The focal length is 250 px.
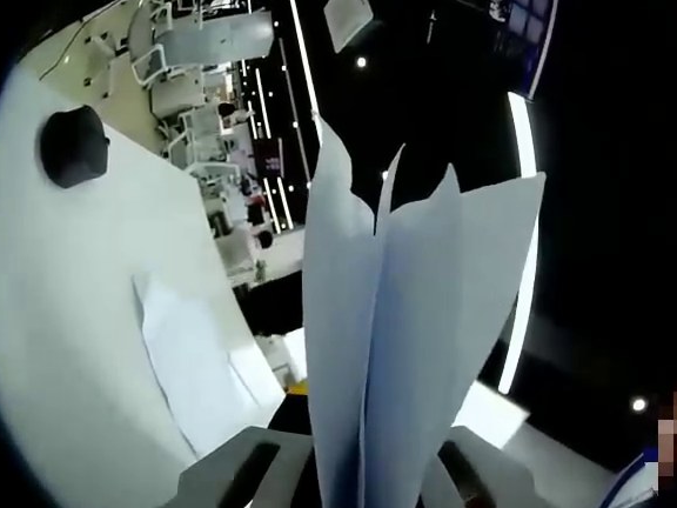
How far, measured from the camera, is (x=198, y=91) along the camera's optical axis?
2.199 m

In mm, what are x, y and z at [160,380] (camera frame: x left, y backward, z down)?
(172, -167, 119)

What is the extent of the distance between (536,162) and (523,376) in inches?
91.60

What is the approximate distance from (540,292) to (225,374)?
8.108 feet

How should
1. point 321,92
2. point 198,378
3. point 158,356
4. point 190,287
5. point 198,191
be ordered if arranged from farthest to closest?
point 321,92 > point 198,191 > point 190,287 > point 198,378 > point 158,356

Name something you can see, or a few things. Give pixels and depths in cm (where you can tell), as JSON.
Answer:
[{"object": "papers", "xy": [406, 360]}, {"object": "loose sheet", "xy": [194, 366], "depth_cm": 27.0}]

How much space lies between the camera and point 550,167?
134.2cm

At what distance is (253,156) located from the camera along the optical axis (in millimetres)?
2760

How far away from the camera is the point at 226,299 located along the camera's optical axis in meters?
0.765

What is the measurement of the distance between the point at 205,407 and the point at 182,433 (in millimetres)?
90

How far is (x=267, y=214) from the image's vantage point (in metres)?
4.994

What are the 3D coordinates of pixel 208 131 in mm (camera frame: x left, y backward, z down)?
(1820, -2783, -1691)

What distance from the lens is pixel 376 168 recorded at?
135.80 inches

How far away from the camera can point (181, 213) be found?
49.4 centimetres

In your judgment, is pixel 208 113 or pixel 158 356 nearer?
pixel 158 356

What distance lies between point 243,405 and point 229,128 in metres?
4.395

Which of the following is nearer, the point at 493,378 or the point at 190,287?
the point at 190,287

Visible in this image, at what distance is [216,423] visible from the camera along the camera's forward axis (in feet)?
0.774
